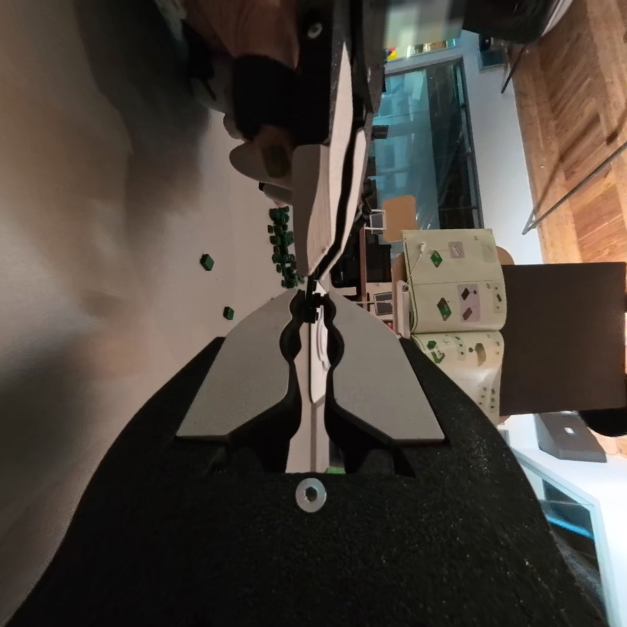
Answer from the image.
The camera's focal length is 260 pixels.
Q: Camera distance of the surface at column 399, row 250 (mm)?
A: 3608 millimetres
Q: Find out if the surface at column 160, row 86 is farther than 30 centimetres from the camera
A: no
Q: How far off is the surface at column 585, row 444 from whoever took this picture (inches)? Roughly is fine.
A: 109 inches
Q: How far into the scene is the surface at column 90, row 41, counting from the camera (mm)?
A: 105 millimetres
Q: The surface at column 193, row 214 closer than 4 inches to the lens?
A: no
